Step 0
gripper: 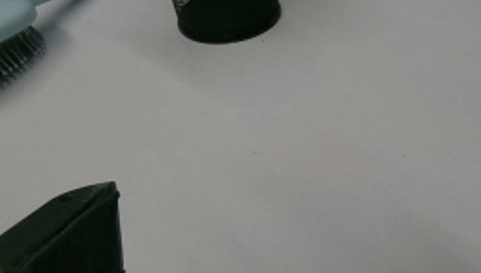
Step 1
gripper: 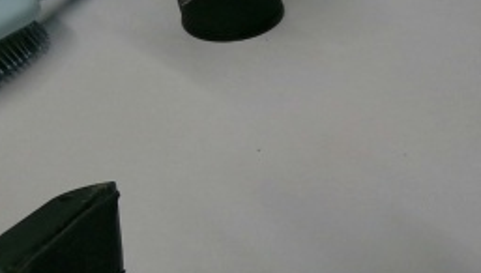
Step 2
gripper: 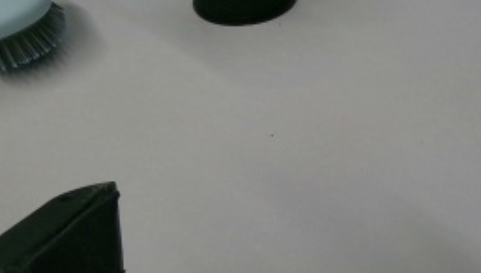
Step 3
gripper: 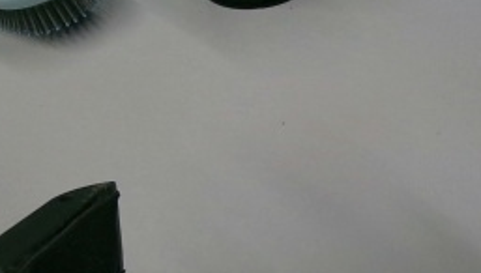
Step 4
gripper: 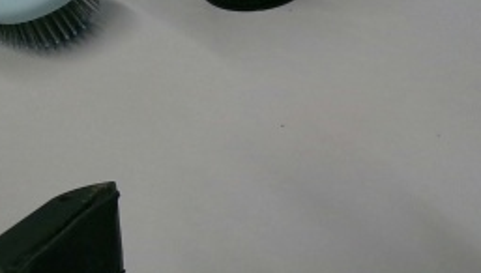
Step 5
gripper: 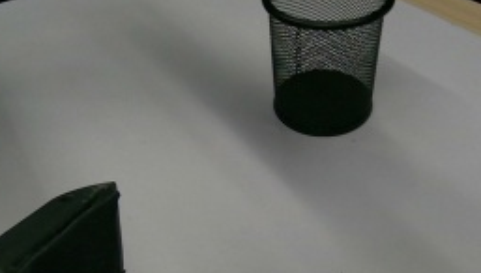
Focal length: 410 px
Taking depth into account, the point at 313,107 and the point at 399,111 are 7.9 cm apart.
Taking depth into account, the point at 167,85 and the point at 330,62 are 17.2 cm apart.
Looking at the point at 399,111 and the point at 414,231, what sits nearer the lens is the point at 414,231.
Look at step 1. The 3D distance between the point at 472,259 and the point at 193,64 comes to 21.4 cm.
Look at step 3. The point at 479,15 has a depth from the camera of 25.2 cm.
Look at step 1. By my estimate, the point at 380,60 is 26.5 cm from the camera.
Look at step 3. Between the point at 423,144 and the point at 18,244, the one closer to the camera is the point at 18,244.
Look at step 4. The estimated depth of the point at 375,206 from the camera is 17.0 cm.
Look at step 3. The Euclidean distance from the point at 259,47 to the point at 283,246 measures 14.0 cm.
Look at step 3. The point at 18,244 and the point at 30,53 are 26.6 cm apart.
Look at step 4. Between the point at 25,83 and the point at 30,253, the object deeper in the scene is the point at 25,83.
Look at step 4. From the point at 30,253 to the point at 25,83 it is 24.3 cm.
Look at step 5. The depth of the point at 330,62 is 27.4 cm.
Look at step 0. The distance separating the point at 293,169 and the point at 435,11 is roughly 18.0 cm.
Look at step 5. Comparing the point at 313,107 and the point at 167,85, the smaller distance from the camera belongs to the point at 313,107.
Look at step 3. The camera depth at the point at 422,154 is 18.5 cm.
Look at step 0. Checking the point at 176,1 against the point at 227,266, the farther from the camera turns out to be the point at 176,1.
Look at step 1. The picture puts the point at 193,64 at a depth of 29.5 cm.
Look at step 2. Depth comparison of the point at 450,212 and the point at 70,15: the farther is the point at 70,15.
